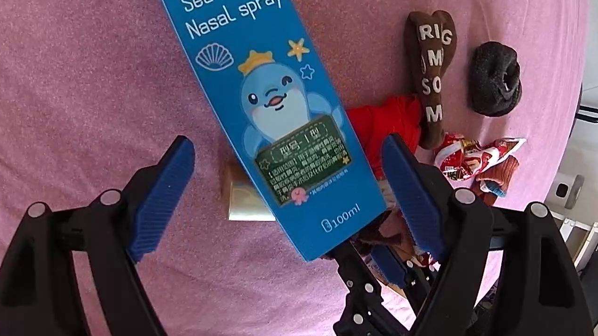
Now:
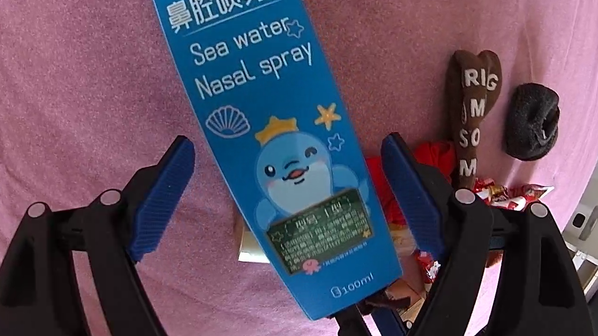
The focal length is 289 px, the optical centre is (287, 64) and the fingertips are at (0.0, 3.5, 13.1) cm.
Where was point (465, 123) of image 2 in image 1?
[425, 72]
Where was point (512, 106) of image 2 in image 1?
[472, 65]
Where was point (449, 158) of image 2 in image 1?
[415, 108]
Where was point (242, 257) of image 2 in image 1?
[232, 218]
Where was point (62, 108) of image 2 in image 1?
[53, 84]
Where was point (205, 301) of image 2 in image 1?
[200, 277]
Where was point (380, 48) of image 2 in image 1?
[340, 11]
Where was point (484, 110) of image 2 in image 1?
[442, 61]
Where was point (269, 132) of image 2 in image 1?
[250, 64]
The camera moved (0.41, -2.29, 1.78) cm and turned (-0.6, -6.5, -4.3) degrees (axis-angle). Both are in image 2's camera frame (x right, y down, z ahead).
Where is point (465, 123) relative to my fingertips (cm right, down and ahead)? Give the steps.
In image 1: (425, 72)
Lens distortion: too large to triangulate
Depth by eye: about 14.5 cm
Right of the camera: about 10.5 cm
Down from the camera: about 3.5 cm
From the fingertips = (right, down, depth) - fingertips = (10.5, 3.5, 14.5) - (0.0, 3.5, 13.1) = (10.5, 0.0, 1.4) cm
Is that point where the fingertips would close? no
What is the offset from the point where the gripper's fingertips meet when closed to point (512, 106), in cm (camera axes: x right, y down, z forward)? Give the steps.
In image 1: (472, 65)
Lens distortion: too large to triangulate
Depth by eye: about 18.7 cm
Right of the camera: about 18.9 cm
Down from the camera: about 3.5 cm
From the fingertips = (right, down, depth) - fingertips = (18.9, 3.5, 18.7) - (0.0, 3.5, 13.1) = (18.9, 0.0, 5.6) cm
Is that point where the fingertips would close? no
